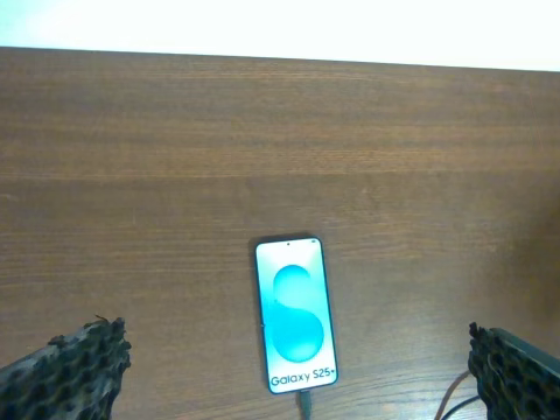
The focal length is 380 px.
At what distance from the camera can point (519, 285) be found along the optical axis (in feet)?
1.50

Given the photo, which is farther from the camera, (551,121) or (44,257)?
(551,121)

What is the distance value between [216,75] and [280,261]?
0.23 meters

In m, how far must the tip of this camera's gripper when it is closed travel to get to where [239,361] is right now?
0.33

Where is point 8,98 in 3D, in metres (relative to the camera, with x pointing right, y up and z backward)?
(-0.284, 0.117, -0.416)

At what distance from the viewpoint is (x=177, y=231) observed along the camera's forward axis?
1.359 feet

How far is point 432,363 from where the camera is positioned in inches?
16.73

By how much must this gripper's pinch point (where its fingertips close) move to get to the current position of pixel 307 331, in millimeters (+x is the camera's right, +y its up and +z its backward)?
(24, -96, -309)

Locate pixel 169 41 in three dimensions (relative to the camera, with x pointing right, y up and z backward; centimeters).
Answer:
(-12.3, 18.9, -43.3)

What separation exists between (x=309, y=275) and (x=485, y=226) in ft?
0.79

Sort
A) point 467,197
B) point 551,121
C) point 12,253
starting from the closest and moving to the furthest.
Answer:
point 12,253
point 467,197
point 551,121

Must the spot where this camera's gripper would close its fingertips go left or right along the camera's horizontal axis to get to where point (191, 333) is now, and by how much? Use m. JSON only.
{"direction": "left", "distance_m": 0.096}

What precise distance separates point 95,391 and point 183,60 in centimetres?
42.6

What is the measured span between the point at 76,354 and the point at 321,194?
0.38 meters

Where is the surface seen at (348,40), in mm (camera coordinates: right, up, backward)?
(81, 201, -443)

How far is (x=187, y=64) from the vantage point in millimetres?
450

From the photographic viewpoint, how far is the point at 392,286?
17.14 inches

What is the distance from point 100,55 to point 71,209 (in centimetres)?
17.7

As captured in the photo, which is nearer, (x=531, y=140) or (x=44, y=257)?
(x=44, y=257)

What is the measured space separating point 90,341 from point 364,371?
384mm

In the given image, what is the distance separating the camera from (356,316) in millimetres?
423

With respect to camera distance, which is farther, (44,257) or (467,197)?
(467,197)

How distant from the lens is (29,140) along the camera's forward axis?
1.348ft

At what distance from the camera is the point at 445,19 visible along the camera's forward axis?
1.347ft

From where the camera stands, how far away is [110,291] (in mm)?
395

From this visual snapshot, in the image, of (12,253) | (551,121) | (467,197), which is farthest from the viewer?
(551,121)

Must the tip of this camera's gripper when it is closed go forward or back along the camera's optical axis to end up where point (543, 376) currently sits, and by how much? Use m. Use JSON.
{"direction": "back", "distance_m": 0.026}
